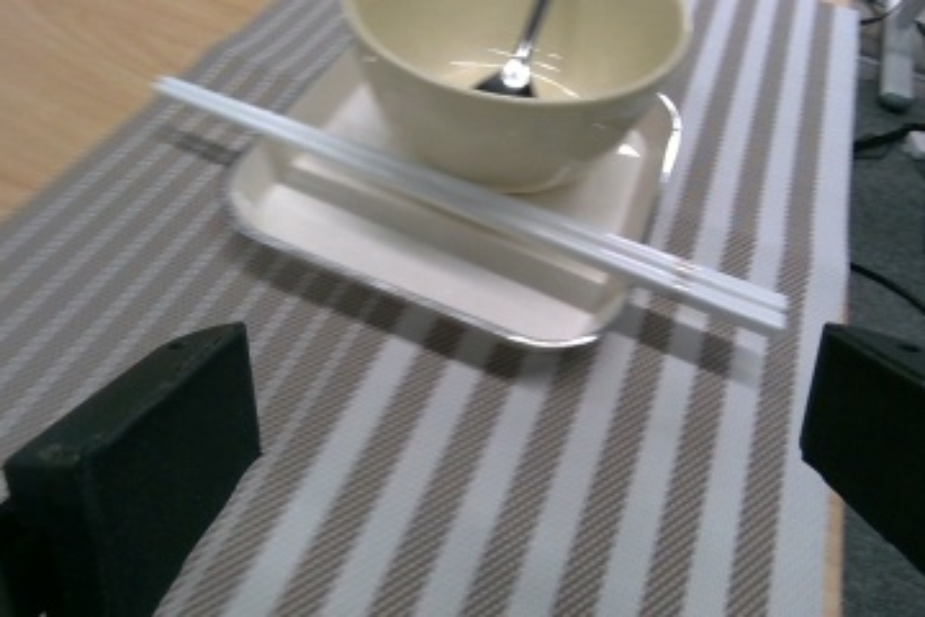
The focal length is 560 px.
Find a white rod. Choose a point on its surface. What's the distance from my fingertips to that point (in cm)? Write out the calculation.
Where the fingertips would meet: pixel (520, 340), depth ≈ 11.2 cm
White rod: pixel (707, 289), depth ≈ 18.4 cm
Forward = object depth - fingertip depth = 18.4 - 11.2 = 7.2 cm
Right of the fingertips ≈ 6.8 cm
Down from the fingertips ≈ -1.3 cm
Distance = sqrt(forward^2 + right^2 + down^2) = sqrt(7.2^2 + 6.8^2 + (-1.3)^2) = 10.0 cm
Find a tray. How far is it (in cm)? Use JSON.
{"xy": [492, 278], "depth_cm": 20.7}
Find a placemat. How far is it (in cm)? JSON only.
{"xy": [486, 479], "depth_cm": 16.9}
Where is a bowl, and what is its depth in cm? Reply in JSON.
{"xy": [517, 145], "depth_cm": 17.8}
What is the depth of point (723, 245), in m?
0.227
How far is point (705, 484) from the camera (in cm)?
17.4
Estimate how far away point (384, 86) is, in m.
0.182
